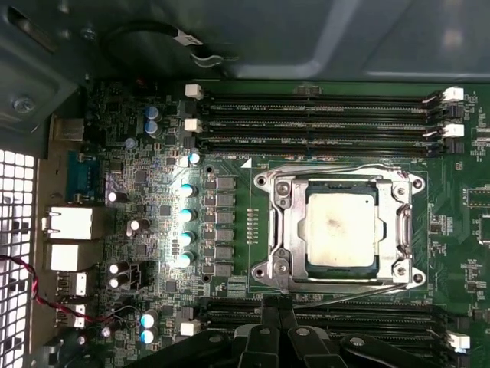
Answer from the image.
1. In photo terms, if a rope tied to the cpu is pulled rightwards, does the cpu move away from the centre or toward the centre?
away from the centre
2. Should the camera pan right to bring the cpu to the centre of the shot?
yes
